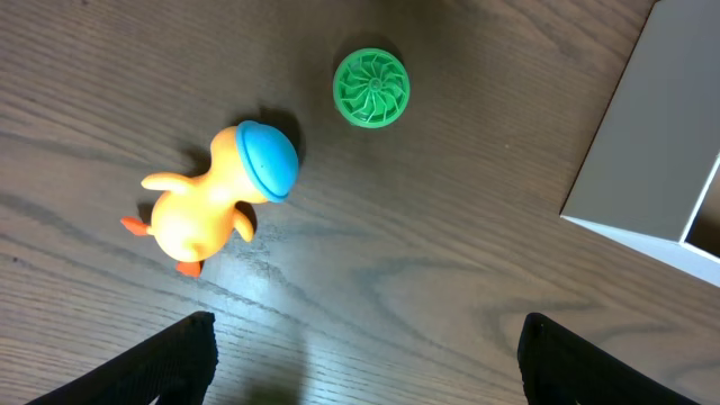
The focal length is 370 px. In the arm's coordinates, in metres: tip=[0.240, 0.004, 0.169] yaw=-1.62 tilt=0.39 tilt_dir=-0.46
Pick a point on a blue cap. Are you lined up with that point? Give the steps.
Blue cap: at (266, 150)
Where the gripper would land: (321, 224)
Error right in the picture ≈ -0.035 m
Error up in the picture ≈ 0.052 m
Picture right, in the arm's axes = (cos(yaw), sin(yaw)) = (cos(-1.62), sin(-1.62)) = (-0.049, -0.999)
Picture up, in the arm's axes = (-sin(yaw), cos(yaw)) = (0.999, -0.049)
Move = error right × picture right + error up × picture up = -0.035 × (-0.049, -0.999) + 0.052 × (0.999, -0.049) = (0.054, 0.032) m
New position = tip + move = (0.240, 0.004) + (0.054, 0.032) = (0.294, 0.036) m
Distance to move = √(0.054² + 0.032²) = 0.063 m
Lined up (within 0.02 m)? 0.063 ≥ 0.02, so no
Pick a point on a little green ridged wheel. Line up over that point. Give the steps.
Little green ridged wheel: at (371, 86)
Where the gripper would land: (321, 224)
Error right in the picture ≈ 0.031 m
Error up in the picture ≈ 0.096 m
Picture right, in the arm's axes = (cos(yaw), sin(yaw)) = (cos(-1.62), sin(-1.62)) = (-0.049, -0.999)
Picture up, in the arm's axes = (-sin(yaw), cos(yaw)) = (0.999, -0.049)
Move = error right × picture right + error up × picture up = 0.031 × (-0.049, -0.999) + 0.096 × (0.999, -0.049) = (0.094, -0.036) m
New position = tip + move = (0.240, 0.004) + (0.094, -0.036) = (0.334, -0.032) m
Distance to move = √(0.094² + (-0.036)²) = 0.101 m
Already lined up (within 0.02 m)? 0.101 ≥ 0.02, so no
